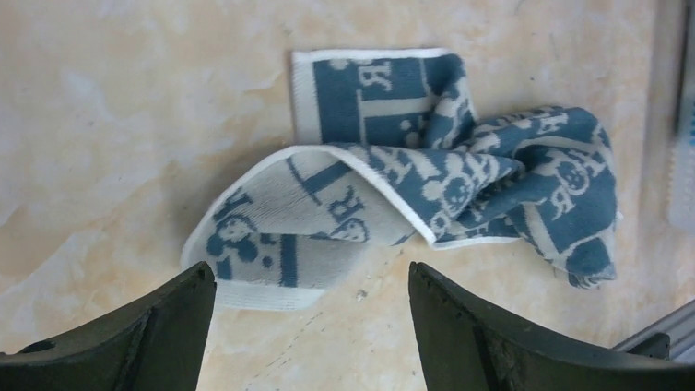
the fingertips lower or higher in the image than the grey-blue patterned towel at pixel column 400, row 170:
lower
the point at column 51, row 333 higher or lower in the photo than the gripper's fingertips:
lower
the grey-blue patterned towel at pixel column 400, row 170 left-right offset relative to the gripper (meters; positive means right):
0.051
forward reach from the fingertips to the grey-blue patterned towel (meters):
0.087
